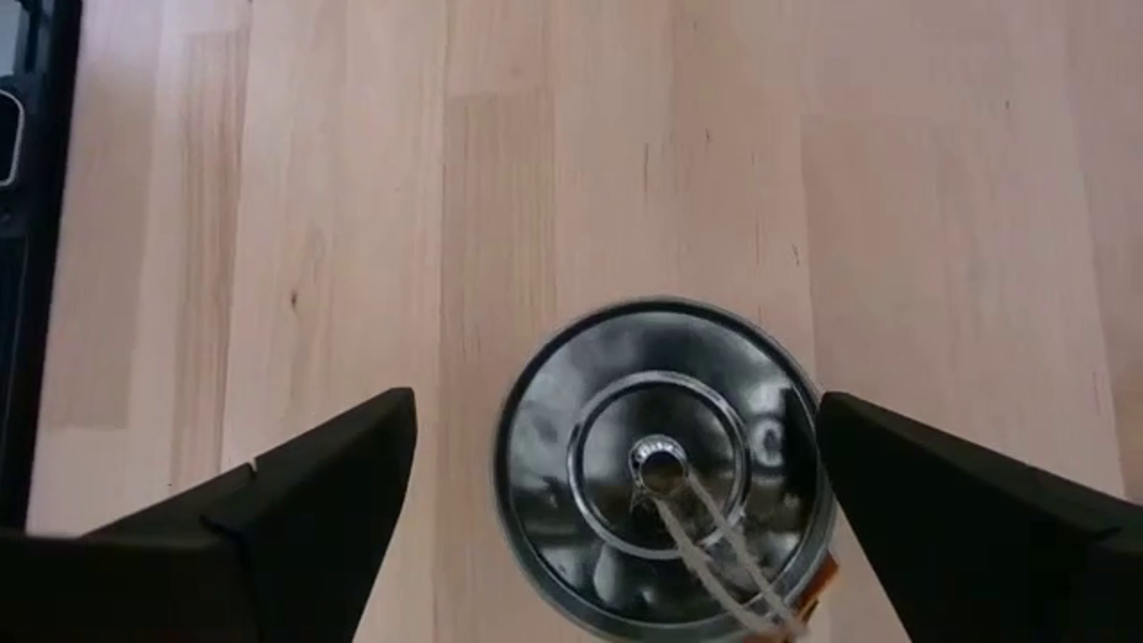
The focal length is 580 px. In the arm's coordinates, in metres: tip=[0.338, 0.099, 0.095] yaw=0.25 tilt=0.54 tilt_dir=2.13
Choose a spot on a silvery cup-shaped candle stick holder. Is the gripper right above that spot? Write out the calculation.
Silvery cup-shaped candle stick holder: pixel (665, 468)
Spot straight below the gripper: (630, 416)
Error right in the image ≈ 0.008 m
Error up in the image ≈ -0.012 m
Image right, in the arm's axes = (cos(yaw), sin(yaw)) = (cos(0.25), sin(0.25)) = (0.969, 0.247)
Image up, in the arm's axes = (-sin(yaw), cos(yaw)) = (-0.247, 0.969)
Move = error right · image right + error up · image up = 0.008 · (0.969, 0.247) + (-0.012) · (-0.247, 0.969) = (0.011, -0.010) m
Target = tip + move = (0.338, 0.099) + (0.011, -0.010) = (0.349, 0.089) m
Distance to move = √(0.011² + (-0.010)²) = 0.015 m
Lined up (within 0.02 m)? 0.015 < 0.02, so yes
